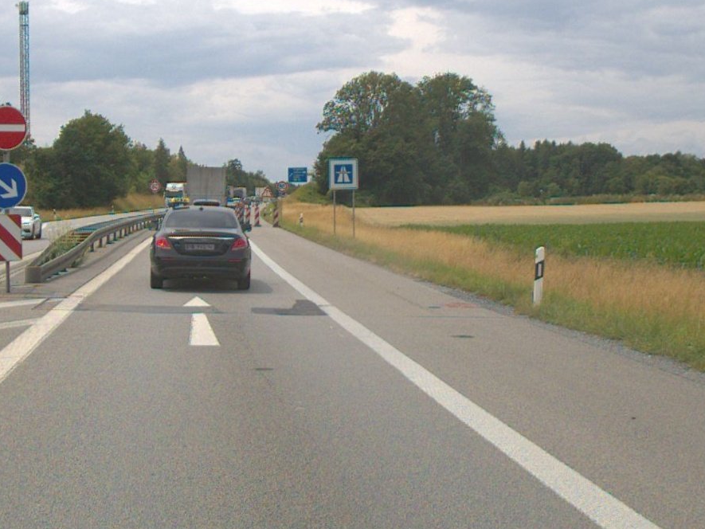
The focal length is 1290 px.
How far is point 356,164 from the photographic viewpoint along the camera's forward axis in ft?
186

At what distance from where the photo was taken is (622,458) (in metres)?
8.35

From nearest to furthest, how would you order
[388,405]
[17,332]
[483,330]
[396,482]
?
[396,482], [388,405], [17,332], [483,330]

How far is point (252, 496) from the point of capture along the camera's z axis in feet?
22.8

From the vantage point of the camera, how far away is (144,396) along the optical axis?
10369mm

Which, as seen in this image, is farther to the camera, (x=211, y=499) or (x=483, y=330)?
(x=483, y=330)

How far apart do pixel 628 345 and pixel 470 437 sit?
283 inches

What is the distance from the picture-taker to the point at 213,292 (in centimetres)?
2270

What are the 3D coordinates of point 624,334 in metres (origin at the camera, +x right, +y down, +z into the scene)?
(3.34, 0.81, 16.38)

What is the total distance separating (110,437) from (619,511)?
11.0ft

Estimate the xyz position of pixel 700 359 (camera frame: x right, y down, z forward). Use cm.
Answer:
(358, 93, 1387)

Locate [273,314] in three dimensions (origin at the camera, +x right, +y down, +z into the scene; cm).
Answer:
(-114, 69, 1851)

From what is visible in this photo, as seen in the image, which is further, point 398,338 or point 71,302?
point 71,302

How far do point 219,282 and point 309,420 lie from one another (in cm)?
1283

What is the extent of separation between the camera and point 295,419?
951cm

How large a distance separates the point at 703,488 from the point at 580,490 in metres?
0.70

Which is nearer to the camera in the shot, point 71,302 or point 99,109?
point 71,302

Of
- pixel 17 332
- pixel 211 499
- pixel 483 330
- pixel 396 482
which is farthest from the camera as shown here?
pixel 483 330

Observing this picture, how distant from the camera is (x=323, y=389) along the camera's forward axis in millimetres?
11042

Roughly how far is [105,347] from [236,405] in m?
4.30

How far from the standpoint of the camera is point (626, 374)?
12.8m

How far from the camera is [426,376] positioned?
12.1 metres

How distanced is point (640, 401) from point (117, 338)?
6.36 meters
